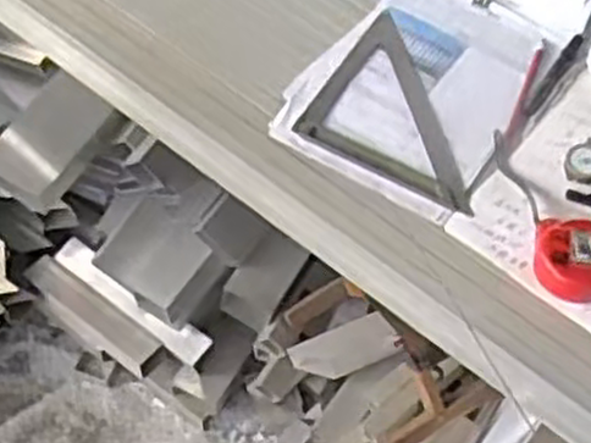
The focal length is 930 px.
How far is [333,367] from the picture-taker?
4.474 feet

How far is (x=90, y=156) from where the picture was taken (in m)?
1.411

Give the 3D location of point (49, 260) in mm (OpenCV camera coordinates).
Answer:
(-390, 66, 1525)

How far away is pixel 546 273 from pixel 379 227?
7.26 inches

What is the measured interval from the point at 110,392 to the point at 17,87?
1.613 ft

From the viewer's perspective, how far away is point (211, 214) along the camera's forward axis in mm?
1392

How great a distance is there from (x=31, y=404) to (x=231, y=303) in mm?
380

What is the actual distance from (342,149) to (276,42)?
175 mm

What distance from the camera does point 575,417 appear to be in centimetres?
85.3

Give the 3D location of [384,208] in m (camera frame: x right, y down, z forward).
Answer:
(0.093, -0.013, 0.972)

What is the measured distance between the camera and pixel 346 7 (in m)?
1.120

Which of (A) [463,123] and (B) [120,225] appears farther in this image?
(B) [120,225]

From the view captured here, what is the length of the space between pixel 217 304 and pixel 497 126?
586mm

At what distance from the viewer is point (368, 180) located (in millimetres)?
979

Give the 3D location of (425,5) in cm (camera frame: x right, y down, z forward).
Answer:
(15.4, -25.1, 111.4)

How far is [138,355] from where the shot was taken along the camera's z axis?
4.745 ft

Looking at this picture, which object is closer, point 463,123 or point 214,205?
point 463,123

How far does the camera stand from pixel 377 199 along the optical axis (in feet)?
3.201

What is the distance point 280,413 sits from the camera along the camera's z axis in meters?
1.454

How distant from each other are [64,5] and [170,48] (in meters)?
0.136
